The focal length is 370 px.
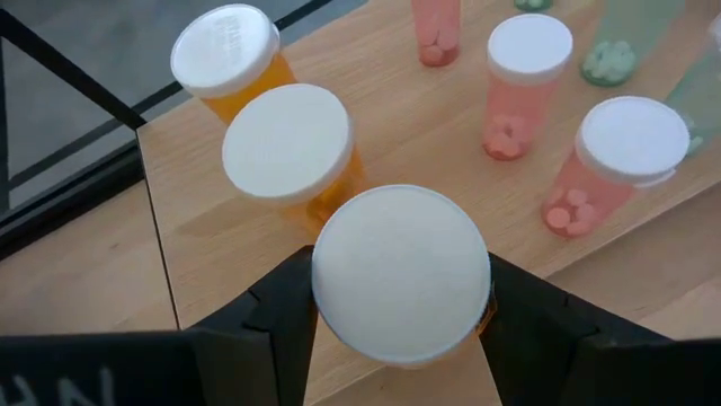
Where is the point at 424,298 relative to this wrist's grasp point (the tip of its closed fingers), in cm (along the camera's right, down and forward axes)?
(0.4, 0.2, -2.4)

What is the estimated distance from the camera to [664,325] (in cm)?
17.1

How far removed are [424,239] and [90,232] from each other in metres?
0.281

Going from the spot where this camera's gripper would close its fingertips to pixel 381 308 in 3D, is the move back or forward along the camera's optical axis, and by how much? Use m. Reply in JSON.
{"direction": "back", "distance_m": 0.023}

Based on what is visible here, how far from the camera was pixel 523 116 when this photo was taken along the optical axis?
0.145 metres

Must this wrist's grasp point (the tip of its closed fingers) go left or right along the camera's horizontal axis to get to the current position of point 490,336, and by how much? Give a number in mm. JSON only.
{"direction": "right", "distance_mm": 22}

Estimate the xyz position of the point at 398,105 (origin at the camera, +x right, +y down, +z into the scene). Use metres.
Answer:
(0.019, -0.055, 0.198)

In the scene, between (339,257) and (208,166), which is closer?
(339,257)

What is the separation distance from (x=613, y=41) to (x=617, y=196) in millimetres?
92

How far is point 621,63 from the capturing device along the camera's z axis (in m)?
0.169

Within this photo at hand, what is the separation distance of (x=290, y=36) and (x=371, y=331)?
5.663ft

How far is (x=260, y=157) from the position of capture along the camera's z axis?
0.384ft

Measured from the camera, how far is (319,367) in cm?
15.5

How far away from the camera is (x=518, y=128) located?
0.503 ft

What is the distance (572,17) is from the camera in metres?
0.196

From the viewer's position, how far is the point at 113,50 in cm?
175.1

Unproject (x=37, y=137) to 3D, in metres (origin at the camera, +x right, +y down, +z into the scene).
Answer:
(-1.501, -0.321, 1.660)

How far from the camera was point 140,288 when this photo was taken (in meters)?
0.240

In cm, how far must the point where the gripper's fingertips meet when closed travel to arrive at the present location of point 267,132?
6.1

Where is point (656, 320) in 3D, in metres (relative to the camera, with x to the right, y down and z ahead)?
(0.140, 0.054, 0.172)

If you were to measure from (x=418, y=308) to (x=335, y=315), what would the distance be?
20 mm

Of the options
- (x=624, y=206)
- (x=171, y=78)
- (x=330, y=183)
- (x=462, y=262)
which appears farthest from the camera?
(x=171, y=78)

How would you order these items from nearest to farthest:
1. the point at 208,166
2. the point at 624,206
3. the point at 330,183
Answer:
the point at 330,183, the point at 624,206, the point at 208,166

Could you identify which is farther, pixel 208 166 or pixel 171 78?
pixel 171 78

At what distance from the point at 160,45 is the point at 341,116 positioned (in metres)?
1.977

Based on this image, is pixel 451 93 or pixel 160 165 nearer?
pixel 451 93
